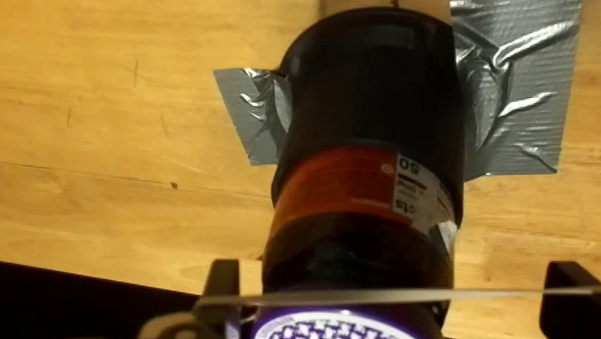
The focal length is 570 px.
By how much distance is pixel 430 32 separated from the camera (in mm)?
249

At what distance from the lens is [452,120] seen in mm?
249

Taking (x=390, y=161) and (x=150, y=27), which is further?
(x=150, y=27)

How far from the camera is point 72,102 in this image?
1.118ft

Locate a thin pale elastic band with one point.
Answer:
(400, 297)

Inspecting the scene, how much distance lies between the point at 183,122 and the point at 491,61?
0.563 feet

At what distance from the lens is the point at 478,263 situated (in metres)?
0.378

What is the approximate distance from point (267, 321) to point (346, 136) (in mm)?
79

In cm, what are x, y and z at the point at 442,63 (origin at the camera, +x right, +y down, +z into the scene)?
(6.2, -4.6, 25.4)

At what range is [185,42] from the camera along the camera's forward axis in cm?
28.9

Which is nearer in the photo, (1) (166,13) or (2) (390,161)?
(2) (390,161)

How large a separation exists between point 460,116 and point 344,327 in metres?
0.130

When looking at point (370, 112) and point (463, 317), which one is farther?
point (463, 317)

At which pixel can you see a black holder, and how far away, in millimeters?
(372, 92), 235 millimeters

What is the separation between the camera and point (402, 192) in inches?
8.10

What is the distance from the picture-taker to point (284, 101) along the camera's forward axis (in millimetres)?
296

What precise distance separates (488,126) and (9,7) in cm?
24.9

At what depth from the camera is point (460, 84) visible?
266 millimetres

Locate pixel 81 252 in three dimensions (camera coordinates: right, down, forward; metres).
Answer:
(-0.189, 0.072, 0.487)
